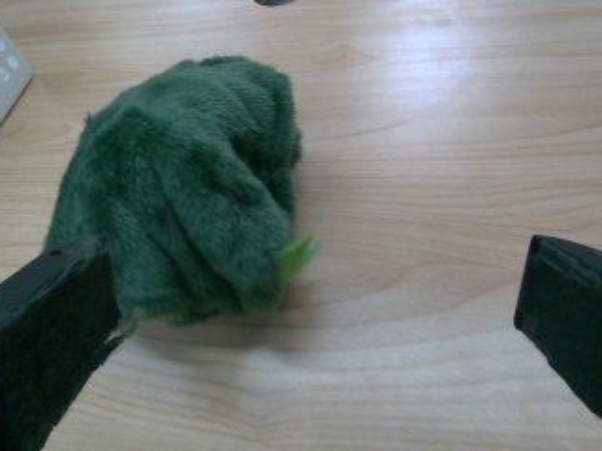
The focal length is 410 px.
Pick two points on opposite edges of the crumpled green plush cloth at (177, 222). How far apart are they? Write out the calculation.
True size ≈ 10.4 cm
Edges: (151, 78), (196, 322)
Apparent size = sqrt((196 - 151)^2 + (322 - 78)^2) = 248 px
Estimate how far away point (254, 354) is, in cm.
18.2
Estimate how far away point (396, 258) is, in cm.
19.6
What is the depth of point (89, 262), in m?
0.077
